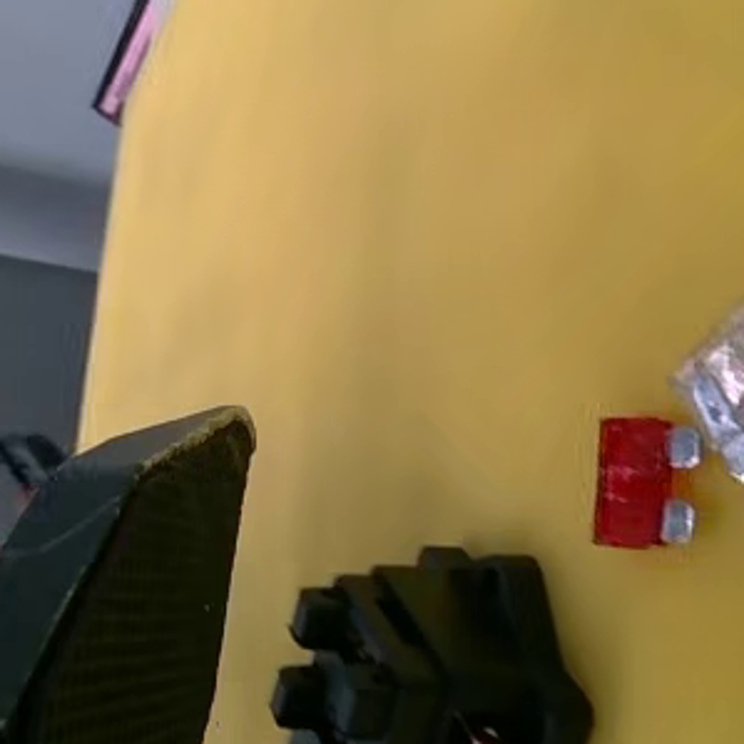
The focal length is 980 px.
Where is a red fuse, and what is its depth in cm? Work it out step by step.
Location: (640, 513)
Opposite edges: (645, 545), (651, 418)
Apparent span = sqrt((651 - 645)^2 + (545 - 418)^2) = 127 px
Real span ≈ 1.7 cm
Distance from the camera = focal length * real span / apparent span = 980 * 1.7 / 127 = 13.1 cm
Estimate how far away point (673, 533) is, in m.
0.13
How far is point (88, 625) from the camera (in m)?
0.06
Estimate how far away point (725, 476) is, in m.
0.13
